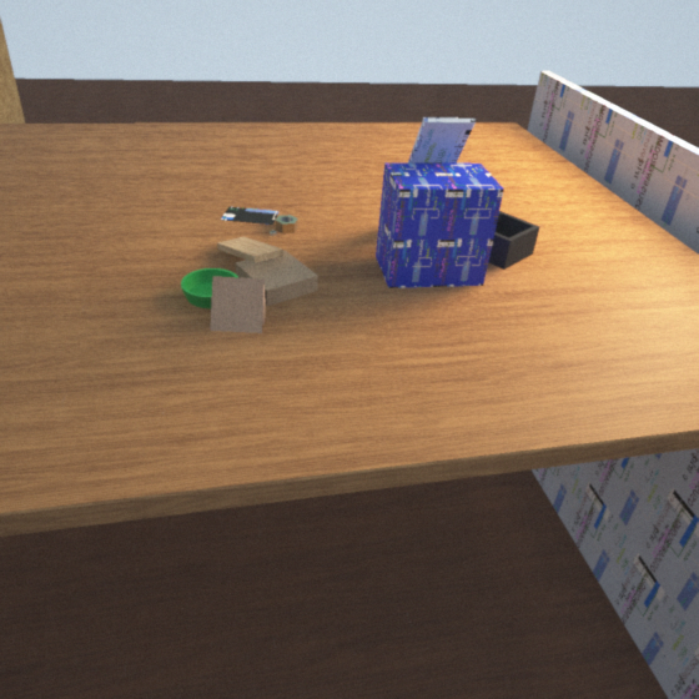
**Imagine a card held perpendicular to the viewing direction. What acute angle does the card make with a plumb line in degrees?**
36

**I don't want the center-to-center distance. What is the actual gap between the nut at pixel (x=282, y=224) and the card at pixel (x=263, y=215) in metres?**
0.010

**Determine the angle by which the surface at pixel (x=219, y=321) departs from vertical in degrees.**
35

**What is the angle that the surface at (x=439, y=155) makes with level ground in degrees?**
57

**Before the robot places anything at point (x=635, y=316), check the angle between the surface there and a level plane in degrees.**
0

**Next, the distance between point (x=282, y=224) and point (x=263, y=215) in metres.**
0.075

